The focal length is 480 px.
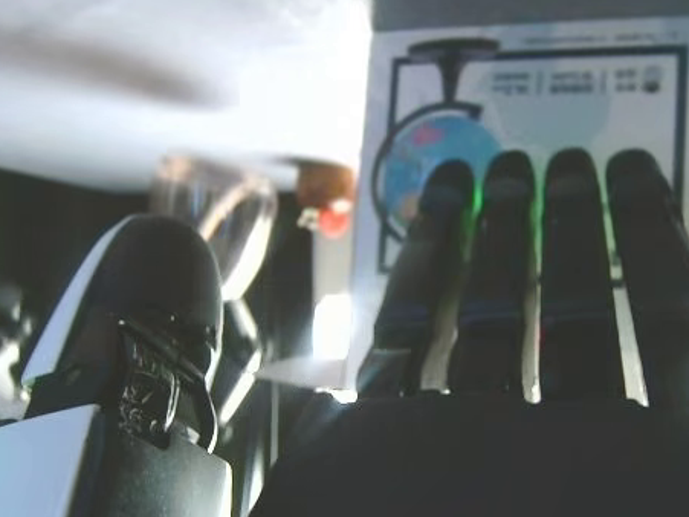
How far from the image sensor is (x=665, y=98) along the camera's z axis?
0.165 m

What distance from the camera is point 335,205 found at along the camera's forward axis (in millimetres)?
499

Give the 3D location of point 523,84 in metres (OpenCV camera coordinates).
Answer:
(0.072, -0.071, 0.187)

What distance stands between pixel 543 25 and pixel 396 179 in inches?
3.45

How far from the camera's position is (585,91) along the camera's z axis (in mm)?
177

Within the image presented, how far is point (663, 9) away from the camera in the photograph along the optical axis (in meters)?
0.163

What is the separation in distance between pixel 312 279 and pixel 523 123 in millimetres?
541

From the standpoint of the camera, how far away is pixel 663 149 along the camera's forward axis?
16.5cm

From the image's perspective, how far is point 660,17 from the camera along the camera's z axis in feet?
0.548

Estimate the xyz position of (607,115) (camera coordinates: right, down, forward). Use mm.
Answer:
(102, -56, 173)

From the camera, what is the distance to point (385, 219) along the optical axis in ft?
0.686

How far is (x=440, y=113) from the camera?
0.659 ft

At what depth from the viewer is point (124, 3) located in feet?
0.710

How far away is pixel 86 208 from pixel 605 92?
82.5 centimetres

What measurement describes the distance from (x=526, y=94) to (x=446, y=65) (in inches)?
1.45

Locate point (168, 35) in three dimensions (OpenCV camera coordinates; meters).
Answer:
(-0.084, -0.107, 0.242)

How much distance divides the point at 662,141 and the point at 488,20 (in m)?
0.086

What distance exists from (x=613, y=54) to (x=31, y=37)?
28.1cm
